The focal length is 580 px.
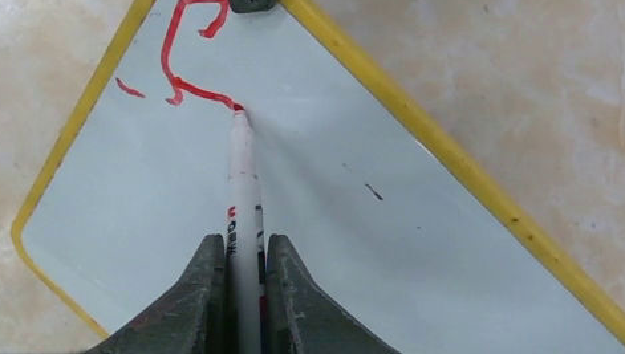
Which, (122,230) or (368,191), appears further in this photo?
(122,230)

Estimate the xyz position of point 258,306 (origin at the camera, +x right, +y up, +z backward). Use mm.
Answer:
(-11, -26, -114)

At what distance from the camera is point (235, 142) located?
0.552 feet

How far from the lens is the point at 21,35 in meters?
0.306

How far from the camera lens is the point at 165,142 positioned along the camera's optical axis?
20.5 cm

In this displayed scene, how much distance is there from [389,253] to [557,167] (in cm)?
22.1

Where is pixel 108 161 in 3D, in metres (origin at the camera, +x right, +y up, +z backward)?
(-0.081, 0.006, -0.221)

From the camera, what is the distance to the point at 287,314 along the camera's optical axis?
0.295 ft

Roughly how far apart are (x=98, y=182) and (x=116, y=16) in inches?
5.17

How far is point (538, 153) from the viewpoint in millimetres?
370

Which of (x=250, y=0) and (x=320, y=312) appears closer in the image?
(x=320, y=312)

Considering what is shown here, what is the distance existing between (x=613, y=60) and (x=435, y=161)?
277mm

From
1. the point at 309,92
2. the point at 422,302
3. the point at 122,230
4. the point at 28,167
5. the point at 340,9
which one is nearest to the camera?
the point at 309,92

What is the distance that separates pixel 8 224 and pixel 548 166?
1.060 ft

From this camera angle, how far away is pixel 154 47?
0.183 metres

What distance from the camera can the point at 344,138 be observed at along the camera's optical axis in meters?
0.177

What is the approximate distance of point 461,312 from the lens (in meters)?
0.197

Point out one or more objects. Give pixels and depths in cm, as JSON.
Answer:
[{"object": "board", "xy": [394, 243], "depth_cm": 19.1}, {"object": "white marker", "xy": [242, 177], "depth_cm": 15.6}]
